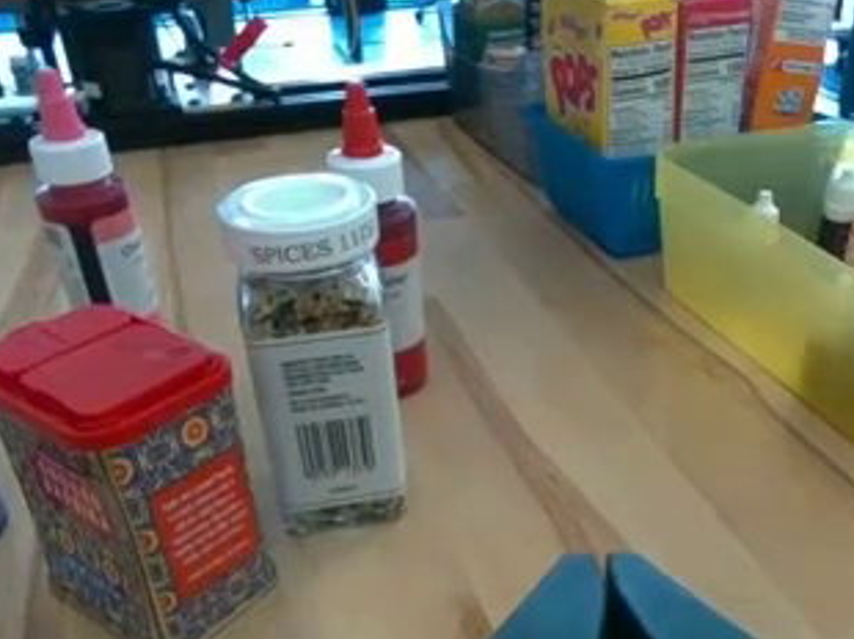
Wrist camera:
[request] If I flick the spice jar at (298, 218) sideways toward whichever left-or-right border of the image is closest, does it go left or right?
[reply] left
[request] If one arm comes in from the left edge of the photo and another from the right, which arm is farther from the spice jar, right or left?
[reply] right
